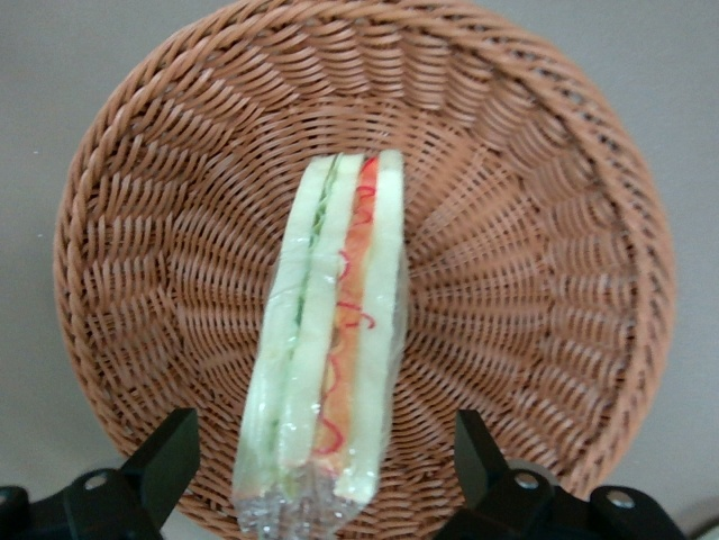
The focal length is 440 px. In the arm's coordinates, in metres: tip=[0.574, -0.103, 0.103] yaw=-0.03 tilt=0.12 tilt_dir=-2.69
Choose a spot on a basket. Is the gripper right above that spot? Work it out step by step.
Basket: pixel (539, 226)
Where the gripper would land: (330, 415)
Gap right in the picture ≈ 0.096 m
Gap up in the picture ≈ 0.062 m
Picture right, in the arm's axes = (cos(yaw), sin(yaw)) = (cos(-0.03), sin(-0.03)) = (1.000, -0.030)
Picture up, in the arm's axes = (-sin(yaw), cos(yaw)) = (0.030, 1.000)
Move = gap right × picture right + gap up × picture up = 0.096 × (1.000, -0.030) + 0.062 × (0.030, 1.000) = (0.098, 0.059) m
Target = tip + move = (0.574, -0.103) + (0.098, 0.059) = (0.672, -0.044) m
Distance to move = √(0.098² + 0.059²) = 0.114 m
Lined up (within 0.02 m)? 0.114 ≥ 0.02, so no
